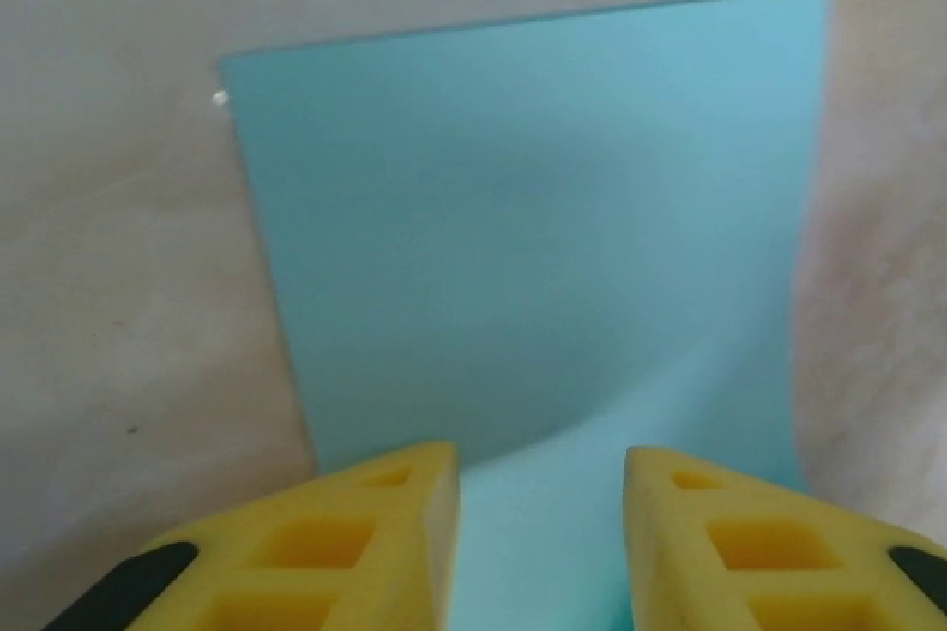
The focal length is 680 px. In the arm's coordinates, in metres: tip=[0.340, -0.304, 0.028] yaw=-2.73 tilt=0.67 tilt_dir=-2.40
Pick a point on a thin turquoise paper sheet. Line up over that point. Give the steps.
Thin turquoise paper sheet: at (532, 223)
Going straight down, the gripper lands at: (502, 443)
Offset right in the image ≈ 0.005 m
Offset up in the image ≈ 0.034 m
Image right, in the arm's axes = (cos(yaw), sin(yaw)) = (cos(-2.73), sin(-2.73)) = (-0.916, -0.400)
Image up, in the arm's axes = (-sin(yaw), cos(yaw)) = (0.400, -0.916)
Move = offset right × image right + offset up × image up = 0.005 × (-0.916, -0.400) + 0.034 × (0.400, -0.916) = (0.009, -0.033) m
New position = tip + move = (0.340, -0.304) + (0.009, -0.033) = (0.349, -0.337) m
Distance to move = √(0.009² + (-0.033)²) = 0.034 m
Lined up to begin with (within 0.02 m)? 0.034 ≥ 0.02, so no
